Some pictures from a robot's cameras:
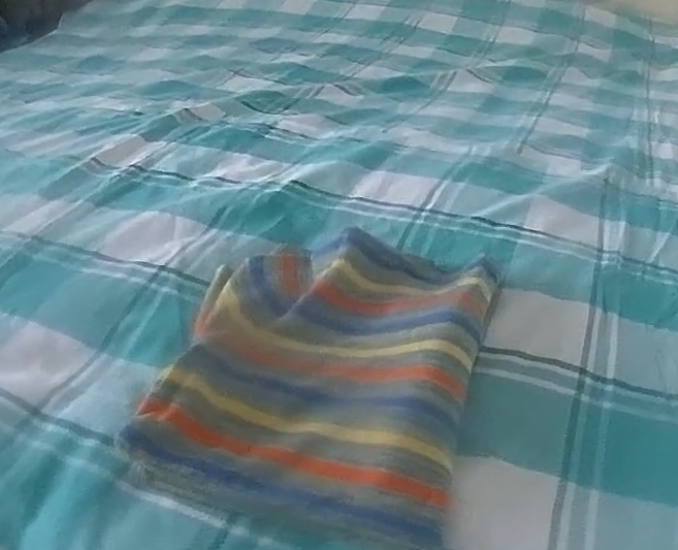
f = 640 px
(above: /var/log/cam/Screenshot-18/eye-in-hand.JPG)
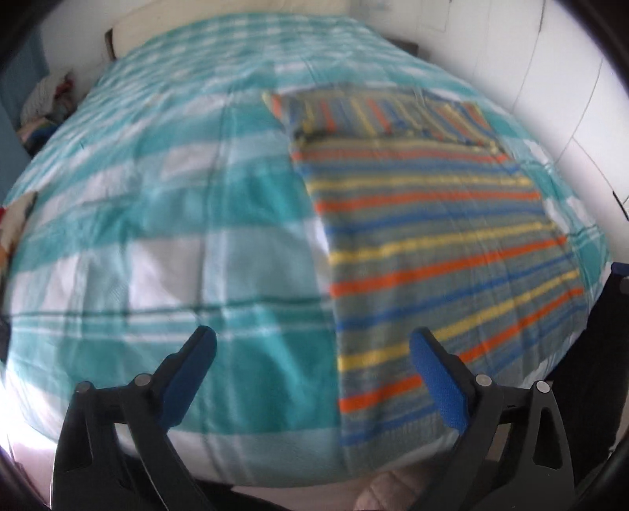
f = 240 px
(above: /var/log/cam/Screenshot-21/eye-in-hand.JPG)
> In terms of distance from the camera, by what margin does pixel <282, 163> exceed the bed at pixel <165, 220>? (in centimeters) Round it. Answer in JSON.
{"value_cm": 4}
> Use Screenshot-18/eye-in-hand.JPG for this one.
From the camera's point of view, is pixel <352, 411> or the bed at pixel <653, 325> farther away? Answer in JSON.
{"value": "bed at pixel <653, 325>"}
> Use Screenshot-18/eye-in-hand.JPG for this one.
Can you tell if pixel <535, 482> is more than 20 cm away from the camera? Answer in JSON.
{"value": true}
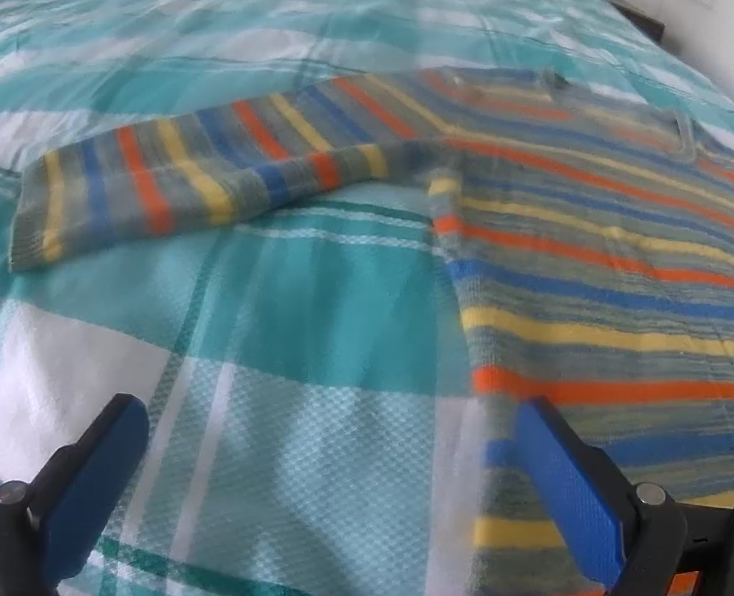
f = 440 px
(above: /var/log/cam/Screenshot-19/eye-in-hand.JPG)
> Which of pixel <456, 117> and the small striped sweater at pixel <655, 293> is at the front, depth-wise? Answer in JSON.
{"value": "small striped sweater at pixel <655, 293>"}
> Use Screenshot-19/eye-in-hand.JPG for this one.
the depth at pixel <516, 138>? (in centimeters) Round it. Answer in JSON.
{"value_cm": 28}
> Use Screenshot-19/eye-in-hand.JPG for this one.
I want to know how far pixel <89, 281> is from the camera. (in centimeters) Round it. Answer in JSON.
{"value_cm": 16}
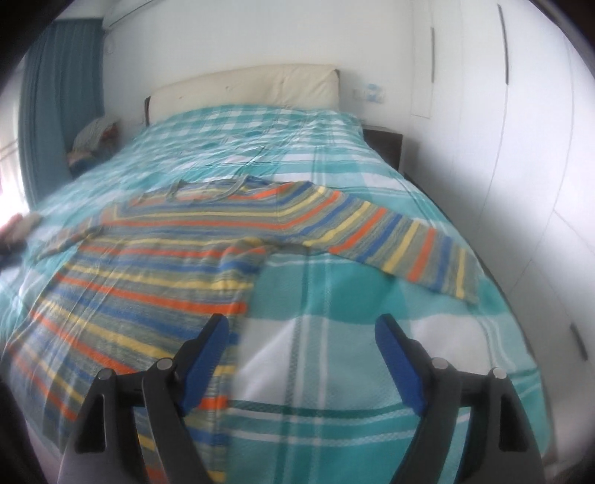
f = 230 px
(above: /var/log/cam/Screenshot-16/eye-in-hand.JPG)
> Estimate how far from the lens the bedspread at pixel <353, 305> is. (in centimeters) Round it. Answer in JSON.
{"value_cm": 19}
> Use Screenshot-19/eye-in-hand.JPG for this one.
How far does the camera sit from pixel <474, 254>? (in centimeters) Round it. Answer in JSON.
{"value_cm": 19}
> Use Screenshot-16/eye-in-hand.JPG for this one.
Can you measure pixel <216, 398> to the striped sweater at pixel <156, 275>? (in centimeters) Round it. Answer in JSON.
{"value_cm": 16}
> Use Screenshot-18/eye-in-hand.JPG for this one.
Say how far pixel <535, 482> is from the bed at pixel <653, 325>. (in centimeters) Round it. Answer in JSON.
{"value_cm": 20}
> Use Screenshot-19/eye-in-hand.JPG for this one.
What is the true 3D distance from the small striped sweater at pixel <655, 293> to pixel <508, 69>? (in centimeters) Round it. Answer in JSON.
{"value_cm": 25}
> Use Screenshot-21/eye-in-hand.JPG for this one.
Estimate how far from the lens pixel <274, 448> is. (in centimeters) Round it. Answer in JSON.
{"value_cm": 12}
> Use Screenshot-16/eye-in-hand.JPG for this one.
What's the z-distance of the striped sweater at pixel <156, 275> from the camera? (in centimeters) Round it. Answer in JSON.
{"value_cm": 22}
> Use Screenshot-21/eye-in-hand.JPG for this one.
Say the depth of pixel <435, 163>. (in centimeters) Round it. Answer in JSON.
{"value_cm": 26}
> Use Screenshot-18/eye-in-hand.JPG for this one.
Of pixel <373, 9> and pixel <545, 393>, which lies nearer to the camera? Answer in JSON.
{"value": "pixel <545, 393>"}
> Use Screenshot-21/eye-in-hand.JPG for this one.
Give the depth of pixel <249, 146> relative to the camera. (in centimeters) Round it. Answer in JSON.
{"value_cm": 28}
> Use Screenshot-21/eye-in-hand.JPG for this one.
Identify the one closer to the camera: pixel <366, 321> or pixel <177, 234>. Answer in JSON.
{"value": "pixel <366, 321>"}
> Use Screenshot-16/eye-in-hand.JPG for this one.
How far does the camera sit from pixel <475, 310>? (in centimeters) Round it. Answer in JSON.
{"value_cm": 17}
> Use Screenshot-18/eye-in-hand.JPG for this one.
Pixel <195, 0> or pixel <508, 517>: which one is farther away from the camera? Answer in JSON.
{"value": "pixel <195, 0>"}
